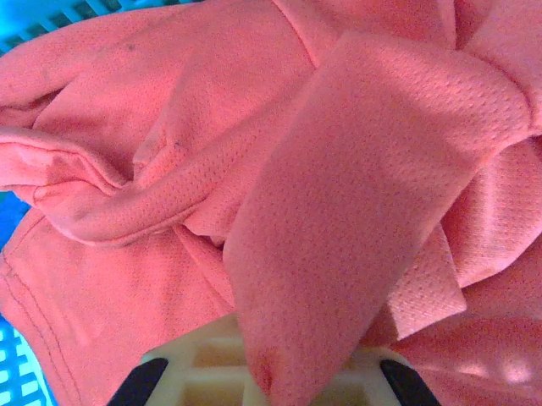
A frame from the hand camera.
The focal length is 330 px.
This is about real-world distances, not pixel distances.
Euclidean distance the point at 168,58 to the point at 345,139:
3 inches
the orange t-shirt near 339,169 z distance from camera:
3 inches
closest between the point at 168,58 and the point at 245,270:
the point at 245,270
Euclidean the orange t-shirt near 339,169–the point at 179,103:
2 inches
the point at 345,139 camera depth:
3 inches
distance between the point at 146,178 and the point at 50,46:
3 inches
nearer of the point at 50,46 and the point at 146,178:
the point at 146,178
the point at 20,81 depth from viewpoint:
5 inches
